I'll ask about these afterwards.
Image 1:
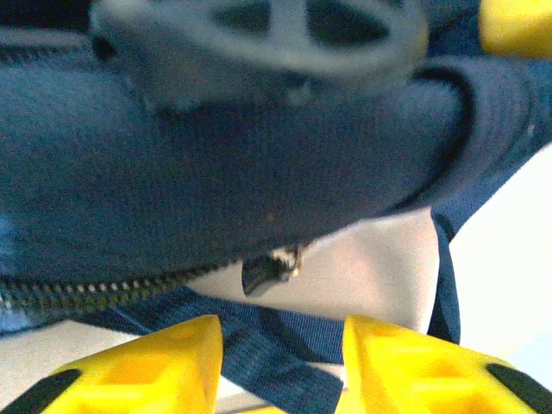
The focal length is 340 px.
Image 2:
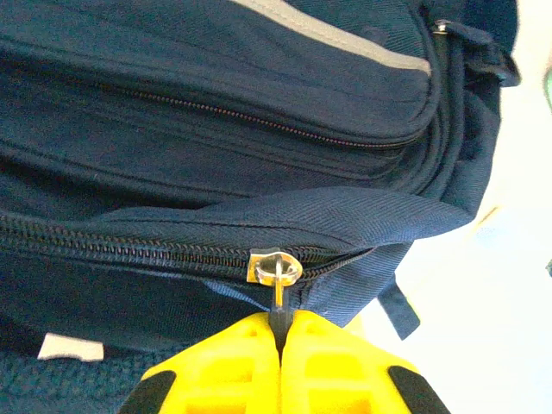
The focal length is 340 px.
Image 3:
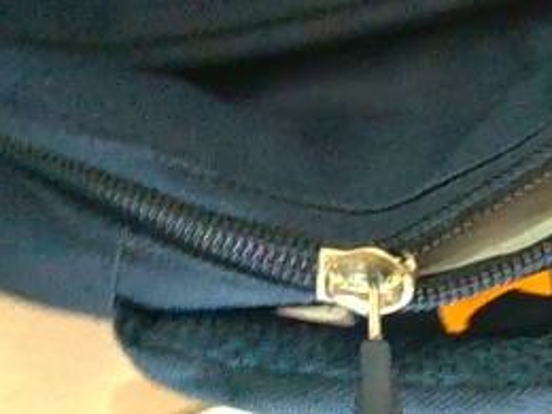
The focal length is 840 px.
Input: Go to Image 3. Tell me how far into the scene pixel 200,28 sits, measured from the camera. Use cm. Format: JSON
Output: {"estimate_cm": 16.8}
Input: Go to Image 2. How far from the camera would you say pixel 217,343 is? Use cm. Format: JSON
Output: {"estimate_cm": 7.4}
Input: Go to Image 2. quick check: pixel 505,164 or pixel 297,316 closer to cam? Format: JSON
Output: {"estimate": "pixel 297,316"}
